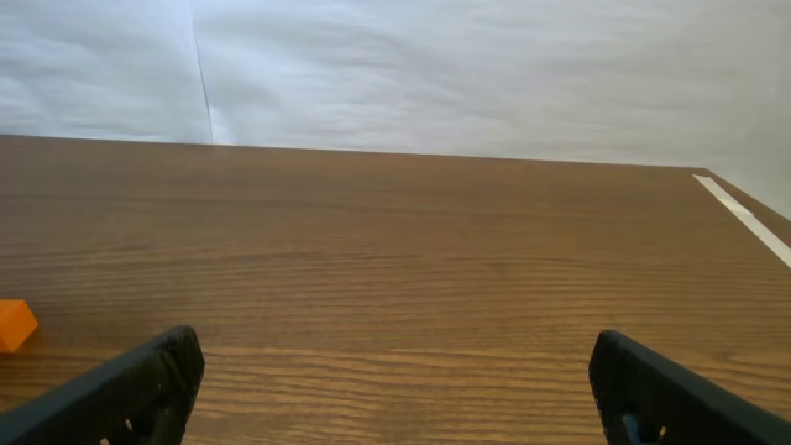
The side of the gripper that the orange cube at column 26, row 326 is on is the left.
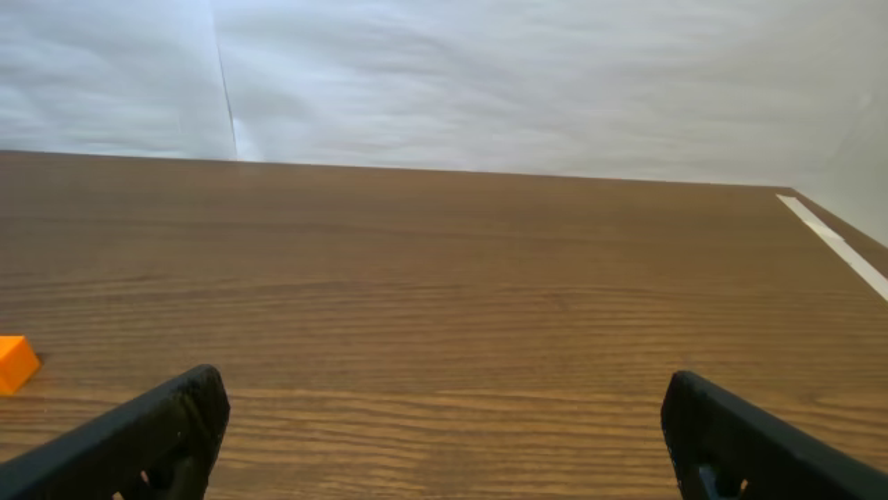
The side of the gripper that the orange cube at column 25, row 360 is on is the left.
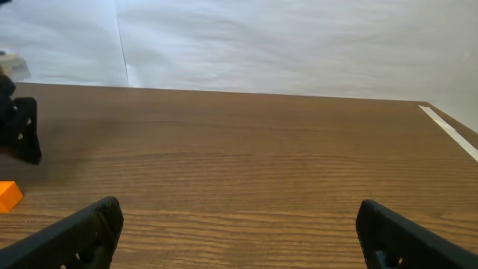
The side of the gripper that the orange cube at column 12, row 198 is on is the left.
